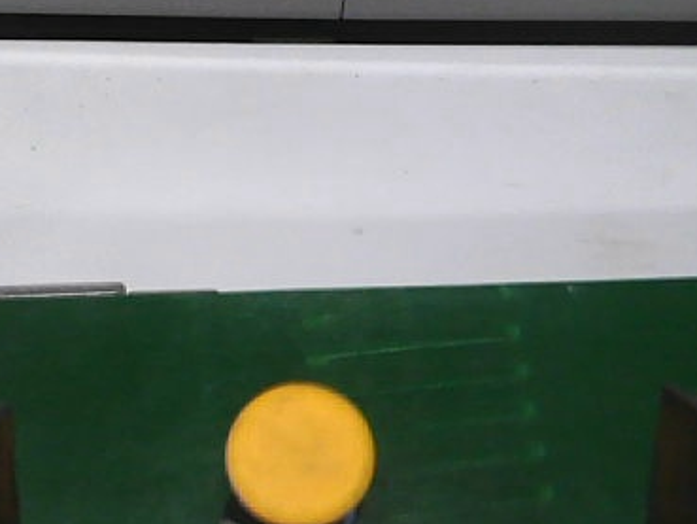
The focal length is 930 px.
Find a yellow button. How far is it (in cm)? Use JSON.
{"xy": [301, 441], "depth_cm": 26.0}
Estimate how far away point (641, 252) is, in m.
0.447
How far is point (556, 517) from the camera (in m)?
0.312
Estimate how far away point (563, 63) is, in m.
0.501
